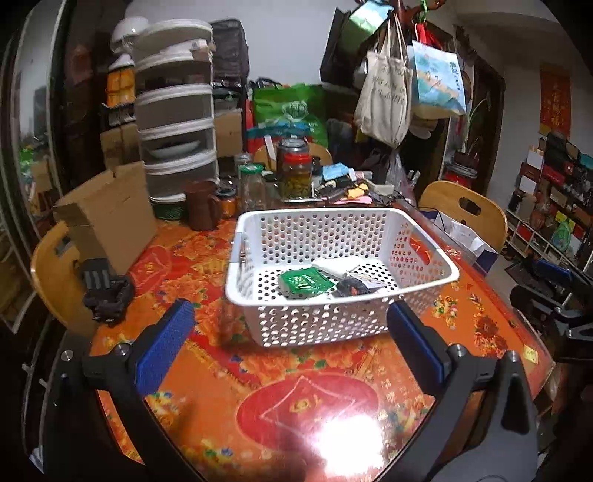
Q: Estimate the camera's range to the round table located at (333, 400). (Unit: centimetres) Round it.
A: It's about 23cm away.
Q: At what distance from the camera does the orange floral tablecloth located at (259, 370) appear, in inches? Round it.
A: The orange floral tablecloth located at (259, 370) sits about 11in away.
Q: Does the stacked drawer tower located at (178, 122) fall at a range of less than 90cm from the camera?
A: Yes.
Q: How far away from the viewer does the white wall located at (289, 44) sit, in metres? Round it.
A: Roughly 1.06m.
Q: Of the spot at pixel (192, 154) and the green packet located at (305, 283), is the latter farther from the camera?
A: No.
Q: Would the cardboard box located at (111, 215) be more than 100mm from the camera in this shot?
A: Yes.
